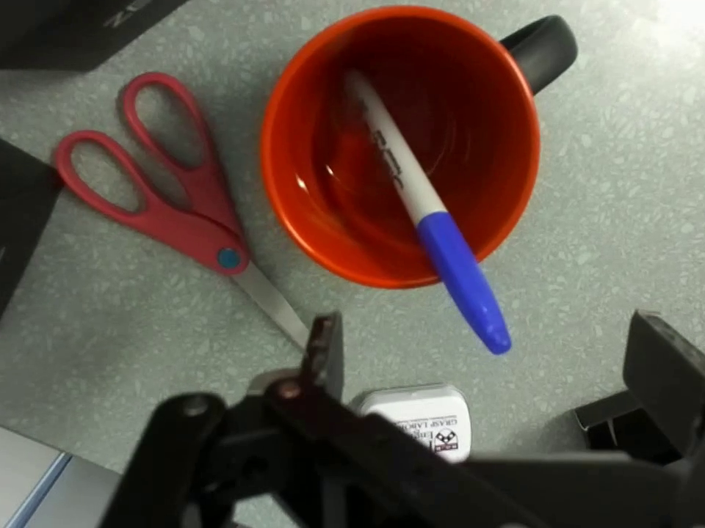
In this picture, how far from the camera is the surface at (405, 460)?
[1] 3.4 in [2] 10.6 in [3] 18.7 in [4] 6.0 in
[1] 3.4 in
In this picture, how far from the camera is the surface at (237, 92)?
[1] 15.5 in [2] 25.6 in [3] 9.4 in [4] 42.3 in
[3] 9.4 in
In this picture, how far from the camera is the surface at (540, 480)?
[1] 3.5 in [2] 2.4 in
[1] 3.5 in
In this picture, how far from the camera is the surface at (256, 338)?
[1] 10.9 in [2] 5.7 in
[1] 10.9 in
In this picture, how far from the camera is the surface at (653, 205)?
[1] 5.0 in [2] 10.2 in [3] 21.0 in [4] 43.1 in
[2] 10.2 in
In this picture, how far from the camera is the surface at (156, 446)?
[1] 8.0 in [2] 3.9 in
[2] 3.9 in
